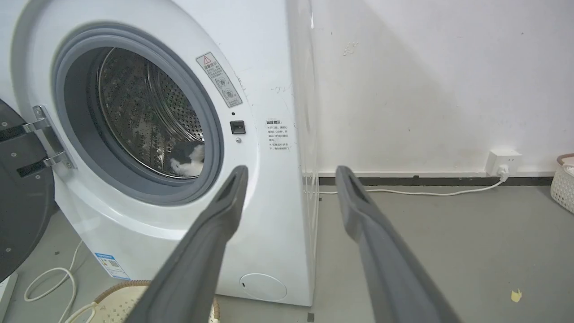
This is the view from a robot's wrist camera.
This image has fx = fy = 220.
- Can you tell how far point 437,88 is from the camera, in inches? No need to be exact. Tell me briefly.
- Point 437,88 appears at a camera distance of 28 in.
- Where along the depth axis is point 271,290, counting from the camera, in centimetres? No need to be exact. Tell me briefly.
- Point 271,290 appears at a camera distance of 52 cm.
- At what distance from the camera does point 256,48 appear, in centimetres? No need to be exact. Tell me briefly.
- From the lens, point 256,48 is about 27 cm away.
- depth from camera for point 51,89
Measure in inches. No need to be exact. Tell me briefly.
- Looking through the camera, point 51,89 is about 15 in away.
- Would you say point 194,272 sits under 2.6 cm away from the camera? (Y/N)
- N
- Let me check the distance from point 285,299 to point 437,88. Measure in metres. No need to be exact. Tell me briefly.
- The estimated distance from point 437,88 to point 285,299 is 0.79 m.
